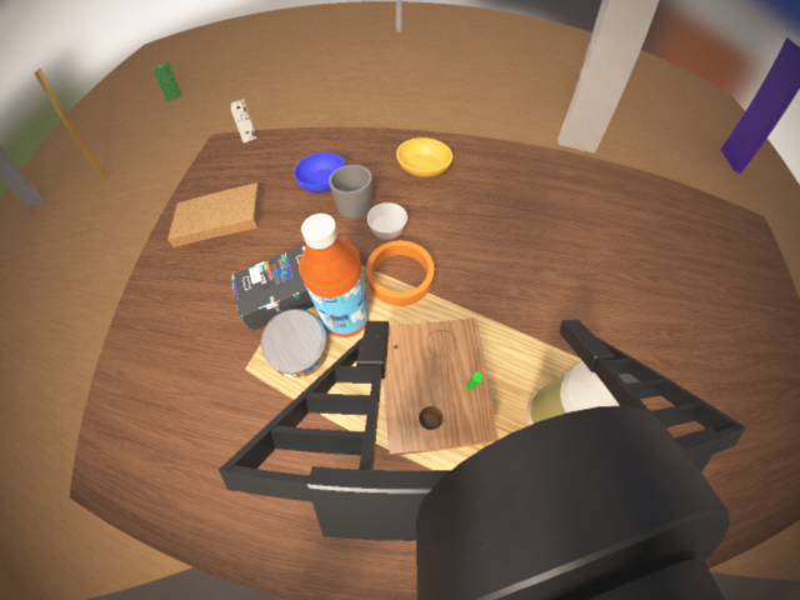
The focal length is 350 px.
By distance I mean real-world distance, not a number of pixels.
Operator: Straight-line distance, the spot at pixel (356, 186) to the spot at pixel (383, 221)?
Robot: 3.2 inches
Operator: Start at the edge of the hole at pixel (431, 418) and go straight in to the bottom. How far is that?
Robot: 2.0 inches
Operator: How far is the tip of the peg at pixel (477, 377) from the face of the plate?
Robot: 1.5 inches
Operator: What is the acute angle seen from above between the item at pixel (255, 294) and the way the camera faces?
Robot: 66°
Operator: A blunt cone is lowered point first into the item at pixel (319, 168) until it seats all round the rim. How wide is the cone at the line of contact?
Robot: 3.3 inches
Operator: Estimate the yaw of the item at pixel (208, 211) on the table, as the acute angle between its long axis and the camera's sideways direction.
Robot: 10°
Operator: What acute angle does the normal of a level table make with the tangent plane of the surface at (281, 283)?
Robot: 90°
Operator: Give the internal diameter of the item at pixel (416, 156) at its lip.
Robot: 3.6 inches
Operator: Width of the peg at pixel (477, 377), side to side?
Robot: 0.4 inches
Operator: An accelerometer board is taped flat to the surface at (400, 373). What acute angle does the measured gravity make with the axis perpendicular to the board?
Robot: 0°
